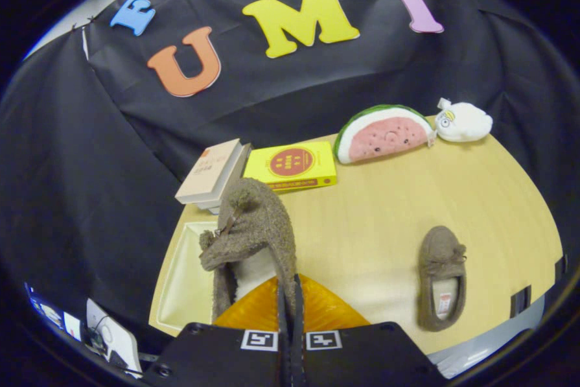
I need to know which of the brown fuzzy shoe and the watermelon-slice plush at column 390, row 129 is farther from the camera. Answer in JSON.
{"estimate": "watermelon-slice plush"}
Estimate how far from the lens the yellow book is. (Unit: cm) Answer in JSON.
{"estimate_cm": 59.9}
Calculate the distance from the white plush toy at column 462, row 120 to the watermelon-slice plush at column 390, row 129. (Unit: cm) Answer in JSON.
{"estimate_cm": 25.9}
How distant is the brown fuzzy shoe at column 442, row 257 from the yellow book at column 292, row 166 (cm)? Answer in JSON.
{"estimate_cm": 46.5}
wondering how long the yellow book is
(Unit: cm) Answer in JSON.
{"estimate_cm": 26.7}
